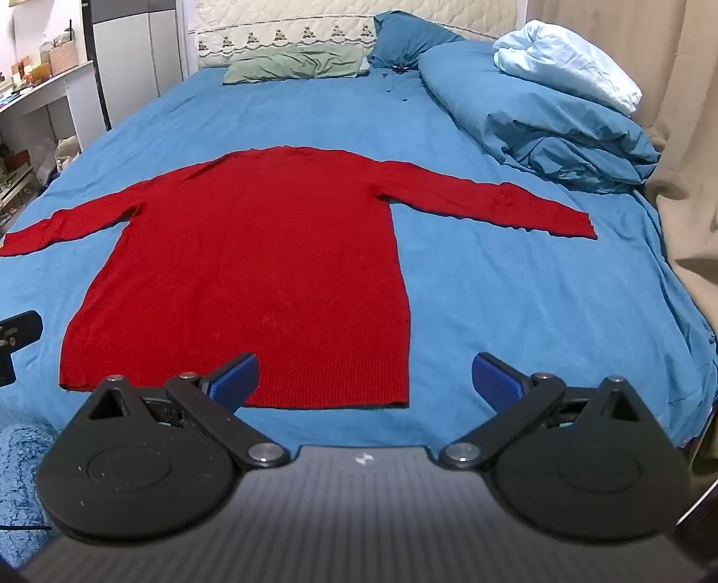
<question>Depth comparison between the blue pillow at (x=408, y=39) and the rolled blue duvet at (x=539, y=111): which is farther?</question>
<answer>The blue pillow.</answer>
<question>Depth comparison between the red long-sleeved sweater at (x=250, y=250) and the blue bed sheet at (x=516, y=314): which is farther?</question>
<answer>The red long-sleeved sweater.</answer>
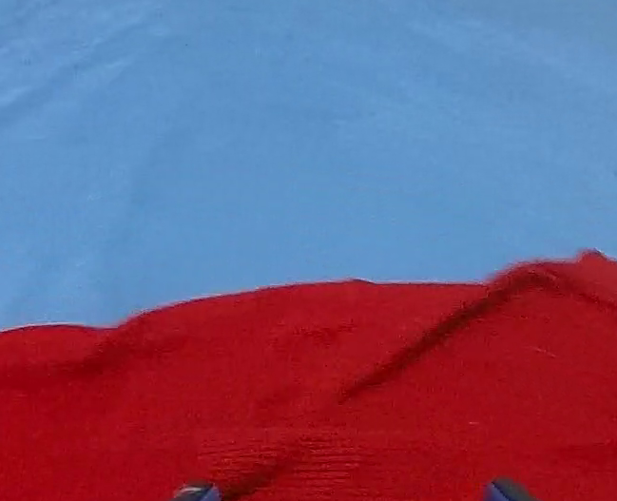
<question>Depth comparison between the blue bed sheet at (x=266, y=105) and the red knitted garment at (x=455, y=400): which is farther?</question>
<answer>The blue bed sheet.</answer>
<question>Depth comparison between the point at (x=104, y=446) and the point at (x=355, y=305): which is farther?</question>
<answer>The point at (x=355, y=305).</answer>
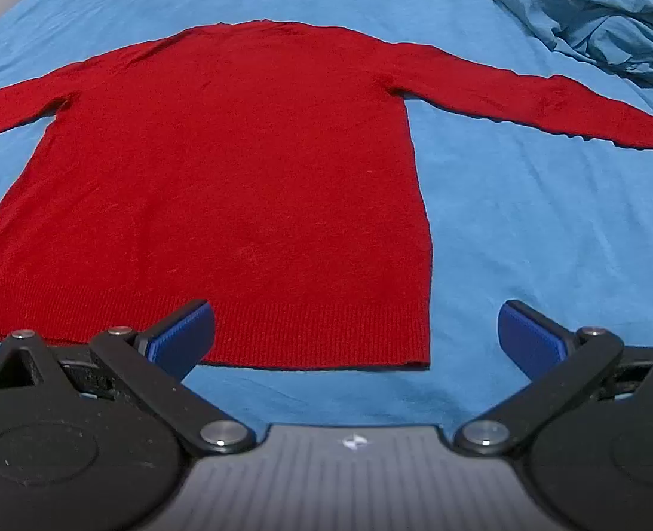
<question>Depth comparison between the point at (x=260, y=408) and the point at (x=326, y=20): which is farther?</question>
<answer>The point at (x=326, y=20).</answer>
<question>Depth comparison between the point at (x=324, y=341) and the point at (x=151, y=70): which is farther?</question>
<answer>The point at (x=151, y=70).</answer>
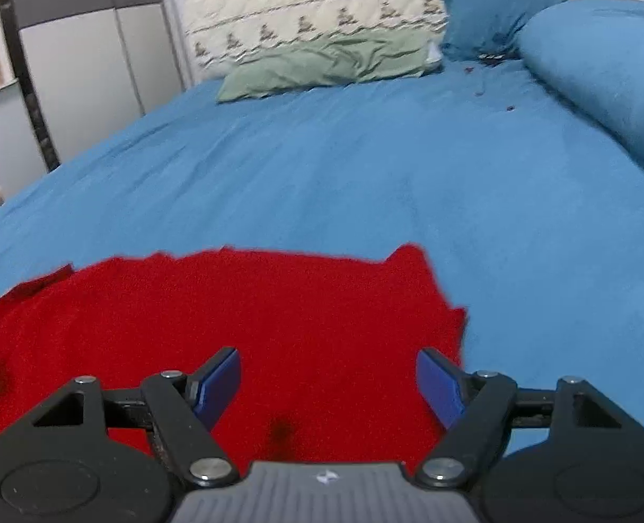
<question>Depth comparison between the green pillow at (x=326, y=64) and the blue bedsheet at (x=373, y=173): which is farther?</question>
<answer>The green pillow.</answer>
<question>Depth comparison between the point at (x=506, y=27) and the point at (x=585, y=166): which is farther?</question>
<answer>The point at (x=506, y=27).</answer>
